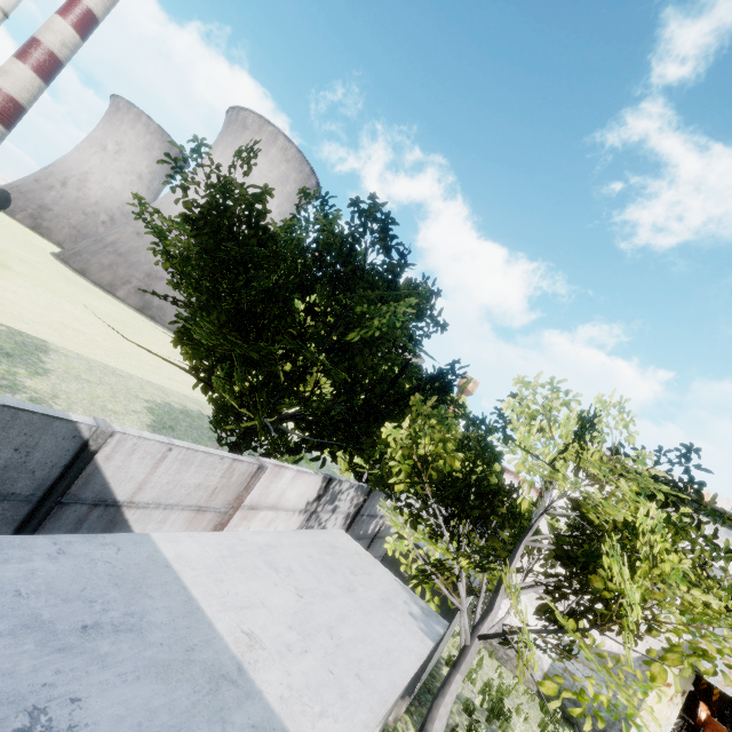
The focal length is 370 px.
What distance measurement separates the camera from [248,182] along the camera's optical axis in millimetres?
72000

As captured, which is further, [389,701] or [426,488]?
[426,488]

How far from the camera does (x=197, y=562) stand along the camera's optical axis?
3.26 metres

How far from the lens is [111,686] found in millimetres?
1891

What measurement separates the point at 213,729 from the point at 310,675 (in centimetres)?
99

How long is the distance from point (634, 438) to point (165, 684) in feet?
23.7

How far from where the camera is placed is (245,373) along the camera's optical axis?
8750 millimetres

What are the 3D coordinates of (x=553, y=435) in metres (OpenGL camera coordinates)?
(3.43, -1.27, -6.71)

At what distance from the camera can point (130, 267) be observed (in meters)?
61.8

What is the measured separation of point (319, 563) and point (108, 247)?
7631 cm

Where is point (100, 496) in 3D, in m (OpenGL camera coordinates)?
(-3.18, -1.57, -4.38)

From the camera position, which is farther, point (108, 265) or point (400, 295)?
point (108, 265)

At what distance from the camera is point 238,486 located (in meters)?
6.24

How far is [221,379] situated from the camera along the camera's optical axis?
28.1 feet

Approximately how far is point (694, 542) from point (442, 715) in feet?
16.9

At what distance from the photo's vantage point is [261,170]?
7256 cm

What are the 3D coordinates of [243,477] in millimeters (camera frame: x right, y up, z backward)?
(-2090, -1896, -6223)

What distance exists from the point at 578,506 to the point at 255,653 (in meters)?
6.59

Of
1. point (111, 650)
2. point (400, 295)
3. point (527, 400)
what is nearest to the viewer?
point (111, 650)

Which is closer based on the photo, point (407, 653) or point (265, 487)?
point (407, 653)

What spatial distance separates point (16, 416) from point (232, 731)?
322 centimetres

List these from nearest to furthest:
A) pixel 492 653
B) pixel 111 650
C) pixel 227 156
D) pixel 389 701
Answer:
1. pixel 111 650
2. pixel 389 701
3. pixel 492 653
4. pixel 227 156

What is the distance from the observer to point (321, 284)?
34.0ft
